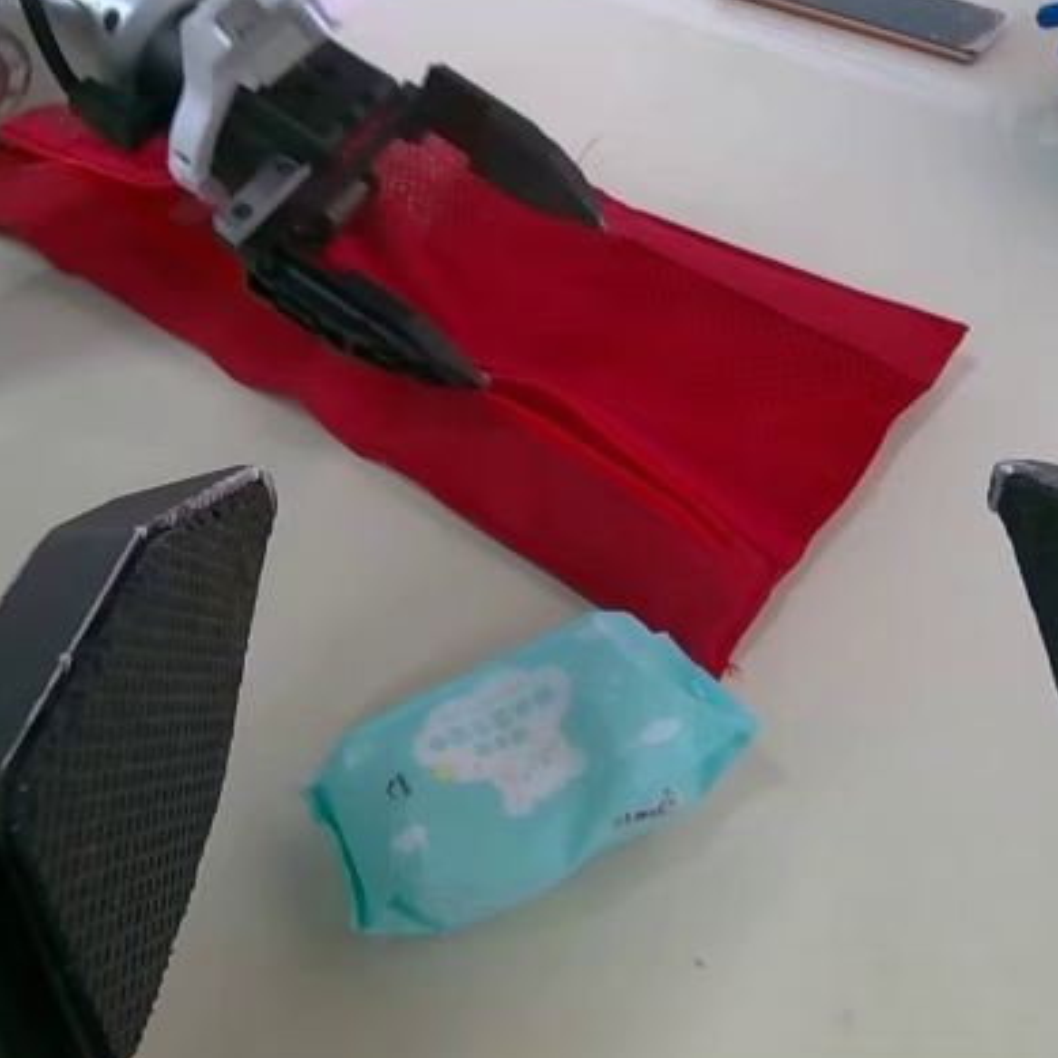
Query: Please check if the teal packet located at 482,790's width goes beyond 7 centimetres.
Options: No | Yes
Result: No
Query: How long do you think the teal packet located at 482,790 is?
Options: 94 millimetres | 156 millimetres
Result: 94 millimetres
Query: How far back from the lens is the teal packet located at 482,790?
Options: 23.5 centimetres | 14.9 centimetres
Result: 23.5 centimetres
